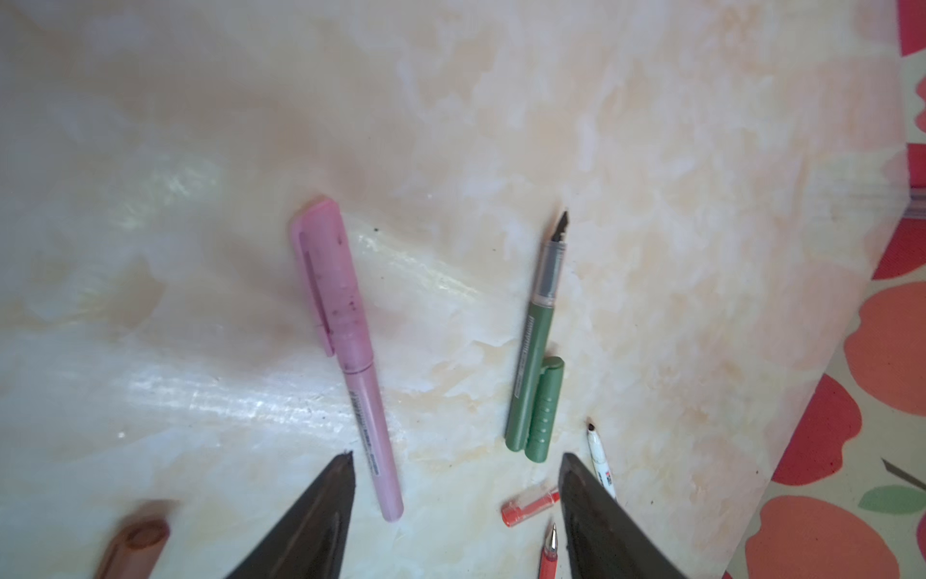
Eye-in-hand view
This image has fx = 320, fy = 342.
Query: Camera's-eye view: which sideways move, left or right, would carry the gripper clear of the red pen at (548,556)?
Result: left
Query: Scanning the image from right to left, would you reach the green cap at (554,366) before or after the gripper?
Result: before
Query: Moving sideways at a steady speed, the lilac pen at (320,236) would exit the picture slowest by heading which way, right or left?
Result: right
Query: If the image is revealed gradually from the bottom up, which of the red pen at (548,556) or the dark green pen at (554,248) appears first?
Result: the red pen
Query: If the green cap at (554,366) and the lilac pen at (320,236) swapped places, would the green cap at (554,366) look bigger to the camera afterward?
Result: yes
